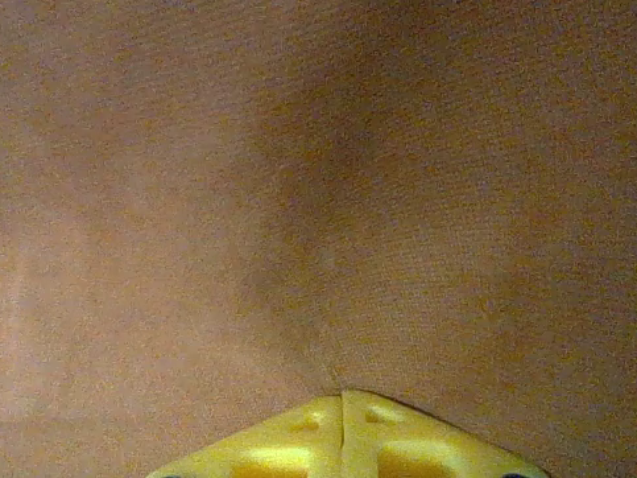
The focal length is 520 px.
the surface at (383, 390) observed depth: 90 millimeters
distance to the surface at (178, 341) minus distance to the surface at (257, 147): 21 millimeters
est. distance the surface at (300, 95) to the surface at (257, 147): 12 millimeters
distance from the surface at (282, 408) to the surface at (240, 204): 43 millimeters
